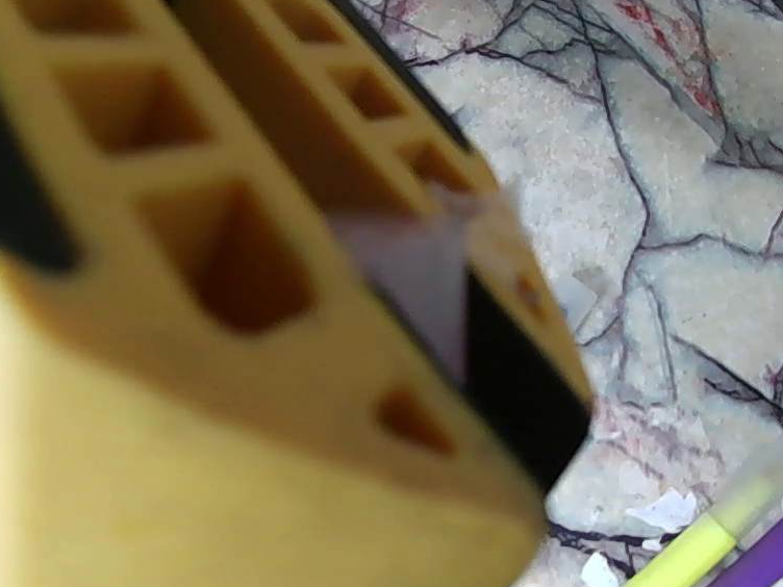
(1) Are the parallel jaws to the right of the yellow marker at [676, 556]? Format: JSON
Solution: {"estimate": false}
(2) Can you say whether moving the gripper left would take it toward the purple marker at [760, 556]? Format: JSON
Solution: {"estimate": false}
